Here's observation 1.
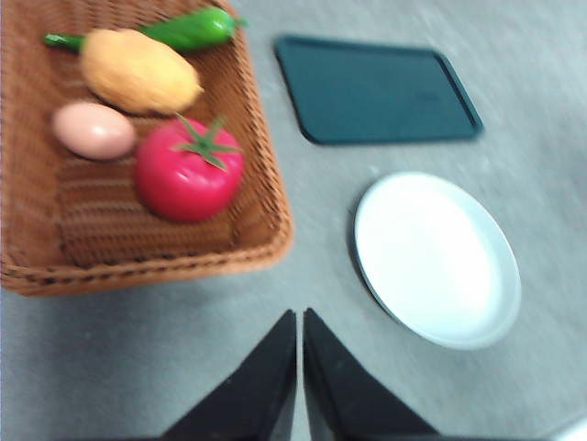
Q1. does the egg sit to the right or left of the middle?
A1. left

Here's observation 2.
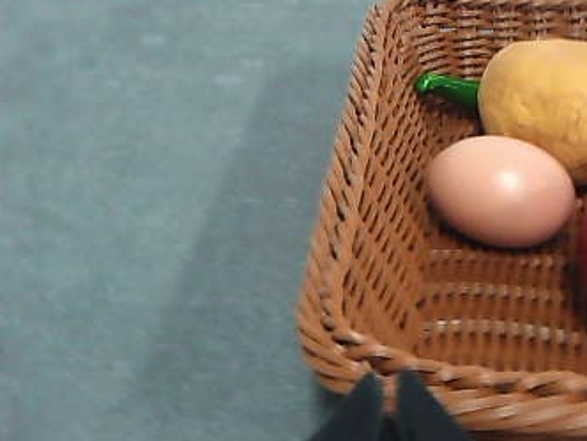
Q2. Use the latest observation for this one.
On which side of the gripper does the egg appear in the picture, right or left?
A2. right

